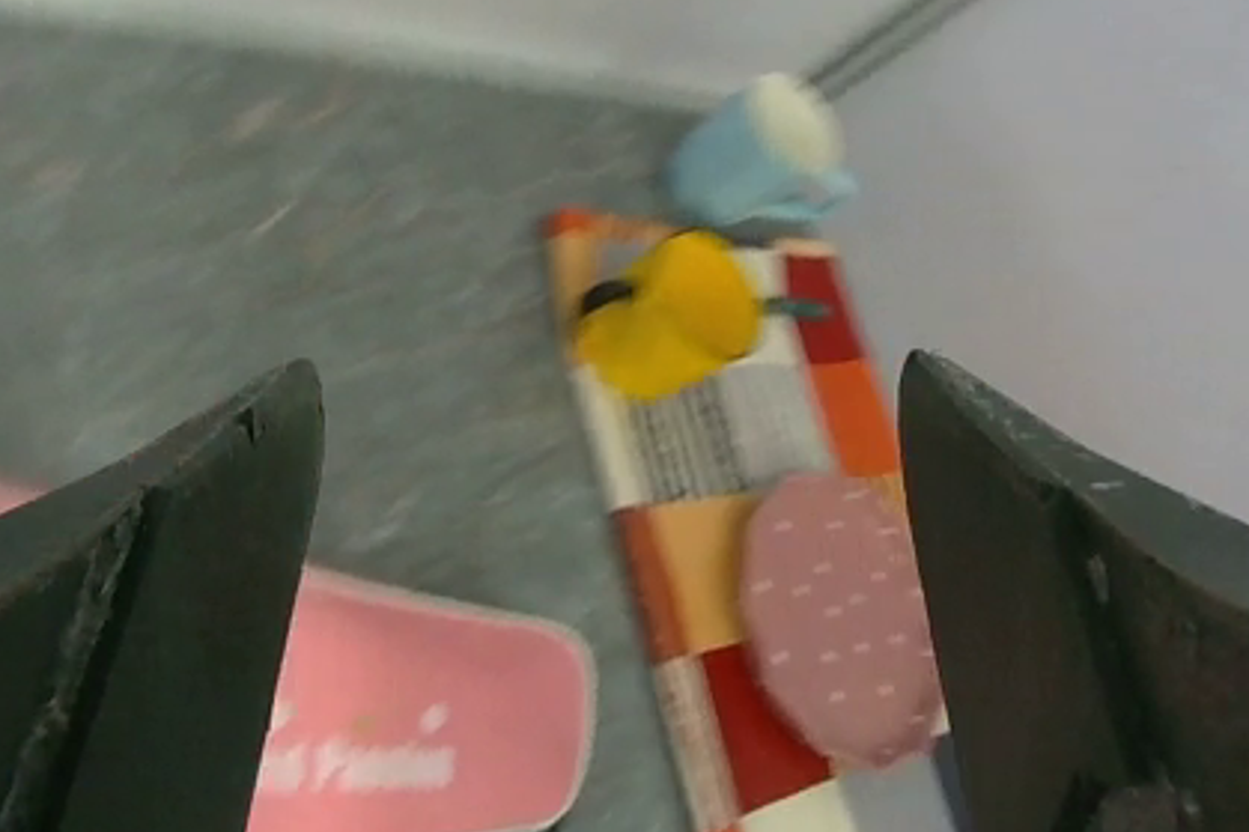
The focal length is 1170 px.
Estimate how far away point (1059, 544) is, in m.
0.096
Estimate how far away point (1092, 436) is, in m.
0.850
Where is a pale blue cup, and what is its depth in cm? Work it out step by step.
Location: (761, 150)
Edges: (675, 207), (838, 126)
Size in pixels = √((838 - 675)² + (207 - 126)²) = 182 px
Physical size ≈ 13.4 cm
Distance = focal length × physical size / size in pixels = 1170 × 13.4 / 182 = 86.1 cm
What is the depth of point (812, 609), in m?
0.764
